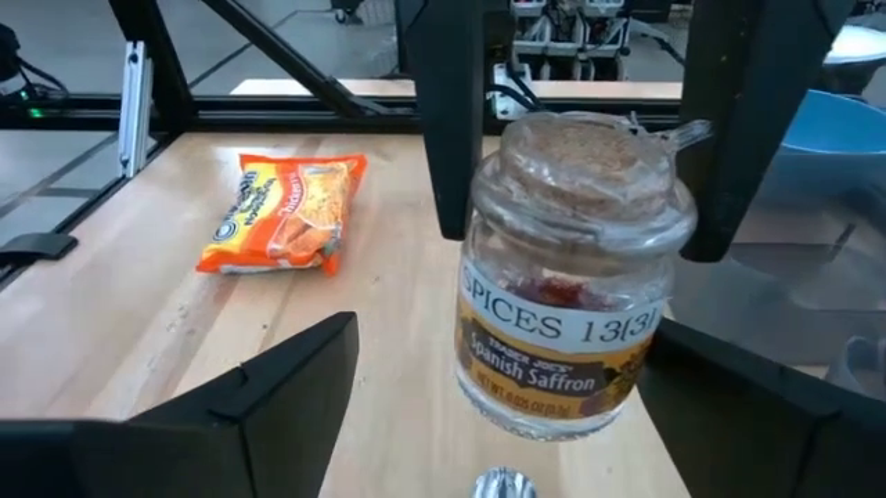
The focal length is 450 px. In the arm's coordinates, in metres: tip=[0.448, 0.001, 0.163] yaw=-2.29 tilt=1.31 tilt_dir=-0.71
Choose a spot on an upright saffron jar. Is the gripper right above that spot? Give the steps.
Upright saffron jar: pixel (575, 277)
Spot straight below the gripper: (488, 327)
Gap right in the picture ≈ 0.011 m
Gap up in the picture ≈ -0.022 m (measured parallel to the ground, though from here the point appears above the landing spot)
Picture right, in the arm's axes = (cos(yaw), sin(yaw)) = (cos(-2.29), sin(-2.29)) = (-0.659, -0.752)
Picture up, in the arm's axes = (-sin(yaw), cos(yaw)) = (0.752, -0.659)
Move = gap right · picture right + gap up · picture up = 0.011 · (-0.659, -0.752) + (-0.022) · (0.752, -0.659) = (-0.024, 0.006) m
New position = tip + move = (0.448, 0.001) + (-0.024, 0.006) = (0.424, 0.007) m
Distance to move = √((-0.024)² + 0.006²) = 0.025 m
Lined up (within 0.02 m)? 0.025 ≥ 0.02, so no
